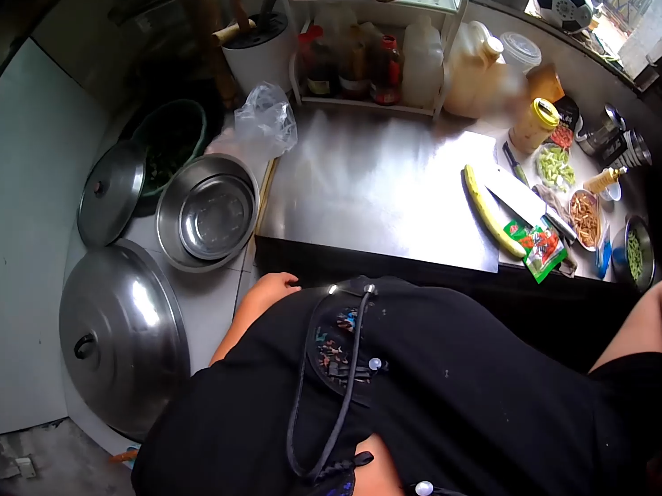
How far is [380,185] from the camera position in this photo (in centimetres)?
104.5

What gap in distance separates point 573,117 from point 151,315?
141.2 centimetres

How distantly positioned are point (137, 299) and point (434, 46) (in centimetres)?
96.1

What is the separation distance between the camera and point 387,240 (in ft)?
2.12

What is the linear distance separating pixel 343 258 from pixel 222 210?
58.0cm

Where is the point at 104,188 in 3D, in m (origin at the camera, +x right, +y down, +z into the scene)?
(-0.732, -0.192, 0.641)

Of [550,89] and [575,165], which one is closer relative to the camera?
[550,89]

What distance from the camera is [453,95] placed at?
1.882 ft

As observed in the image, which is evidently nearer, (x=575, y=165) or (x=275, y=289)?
(x=275, y=289)

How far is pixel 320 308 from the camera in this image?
249mm

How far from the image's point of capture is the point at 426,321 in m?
0.23

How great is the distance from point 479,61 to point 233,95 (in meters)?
0.64

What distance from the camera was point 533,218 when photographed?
0.59 metres

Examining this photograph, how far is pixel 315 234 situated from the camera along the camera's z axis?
0.72m

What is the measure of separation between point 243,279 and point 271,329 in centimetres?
40.8

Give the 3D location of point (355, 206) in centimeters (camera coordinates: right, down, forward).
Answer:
(6.6, -11.1, 72.6)

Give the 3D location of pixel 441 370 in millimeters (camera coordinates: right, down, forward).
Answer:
(82, 92, 179)

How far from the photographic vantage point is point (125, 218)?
0.65 meters

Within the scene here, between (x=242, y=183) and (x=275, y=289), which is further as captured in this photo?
(x=242, y=183)

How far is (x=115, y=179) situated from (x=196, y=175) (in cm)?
37.1

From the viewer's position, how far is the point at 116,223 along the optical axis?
0.65m
